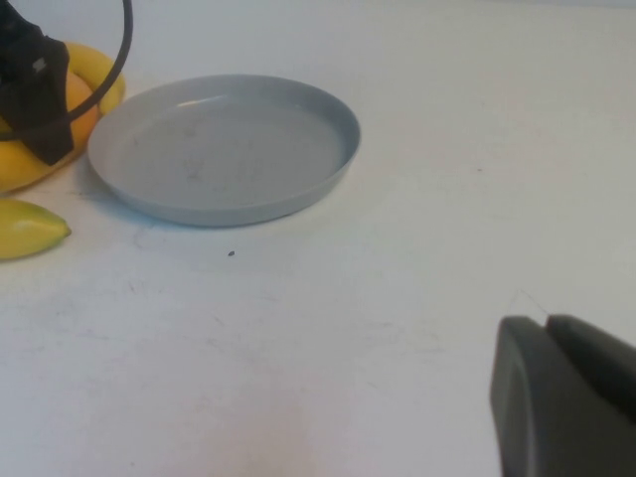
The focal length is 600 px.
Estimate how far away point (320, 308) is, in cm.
33.7
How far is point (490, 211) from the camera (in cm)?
41.0
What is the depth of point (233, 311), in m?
0.334
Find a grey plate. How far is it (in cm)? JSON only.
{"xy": [308, 185], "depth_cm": 42.5}
